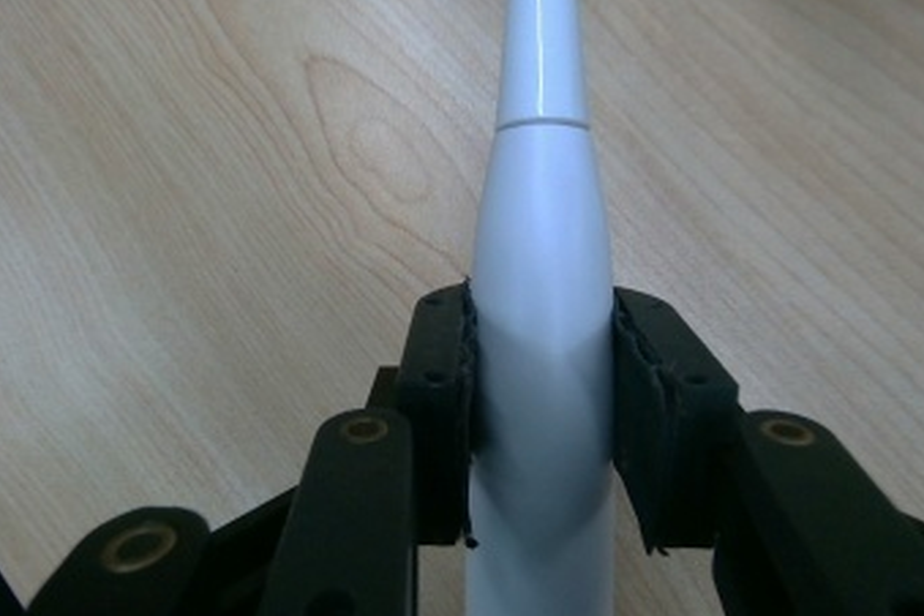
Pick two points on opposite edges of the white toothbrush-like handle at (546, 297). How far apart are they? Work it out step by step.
Real span ≈ 2.2 cm
Edges: (472, 297), (611, 297)
Apparent span = 611 − 472 = 139 px
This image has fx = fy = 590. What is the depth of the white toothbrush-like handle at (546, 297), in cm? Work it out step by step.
Distance = focal length × real span ÷ apparent span = 590 × 2.2 ÷ 139 = 9.3 cm
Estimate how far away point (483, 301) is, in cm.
9.4
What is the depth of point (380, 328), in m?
0.135
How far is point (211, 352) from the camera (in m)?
0.137
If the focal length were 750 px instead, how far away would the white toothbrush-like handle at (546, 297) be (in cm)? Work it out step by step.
Distance = focal length × real span ÷ apparent span = 750 × 2.2 ÷ 139 = 11.9 cm
